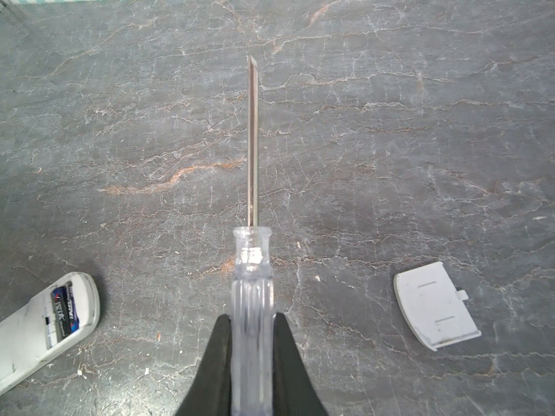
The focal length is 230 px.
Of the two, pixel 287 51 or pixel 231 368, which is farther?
pixel 287 51

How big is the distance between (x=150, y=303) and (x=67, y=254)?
0.116 metres

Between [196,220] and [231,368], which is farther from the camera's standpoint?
[196,220]

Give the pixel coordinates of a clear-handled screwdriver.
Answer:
(252, 274)

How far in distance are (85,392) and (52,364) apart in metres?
0.045

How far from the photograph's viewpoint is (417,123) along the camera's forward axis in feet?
0.792

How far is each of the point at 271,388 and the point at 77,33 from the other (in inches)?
22.74

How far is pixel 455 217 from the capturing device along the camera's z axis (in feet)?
0.685

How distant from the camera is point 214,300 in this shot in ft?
0.664

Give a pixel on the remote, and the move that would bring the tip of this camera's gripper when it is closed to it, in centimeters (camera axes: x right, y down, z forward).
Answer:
(8, 346), offset (-23.0, 7.0, 9.2)

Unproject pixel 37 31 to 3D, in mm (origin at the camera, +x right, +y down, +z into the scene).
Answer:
(-463, -319, 389)

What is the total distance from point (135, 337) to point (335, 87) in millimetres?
310

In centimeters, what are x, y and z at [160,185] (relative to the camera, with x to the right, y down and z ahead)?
(-13.1, -2.4, 24.7)

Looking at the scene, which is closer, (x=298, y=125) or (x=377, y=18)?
(x=298, y=125)

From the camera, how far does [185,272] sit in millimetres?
213

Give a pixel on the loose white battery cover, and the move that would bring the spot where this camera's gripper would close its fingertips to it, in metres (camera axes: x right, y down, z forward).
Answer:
(434, 306), offset (0.125, 0.020, 0.091)

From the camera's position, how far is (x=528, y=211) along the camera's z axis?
0.676ft

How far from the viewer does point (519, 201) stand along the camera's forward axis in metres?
0.209

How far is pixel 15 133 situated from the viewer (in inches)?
11.86

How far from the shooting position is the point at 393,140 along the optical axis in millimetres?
238
